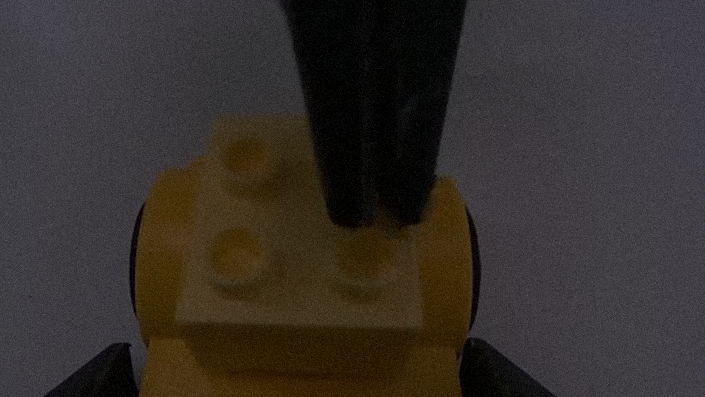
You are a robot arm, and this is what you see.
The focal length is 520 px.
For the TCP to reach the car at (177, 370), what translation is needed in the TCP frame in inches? 0.8 left / 0.3 up / 0.3 back
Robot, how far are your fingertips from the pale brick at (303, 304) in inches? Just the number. 1.2
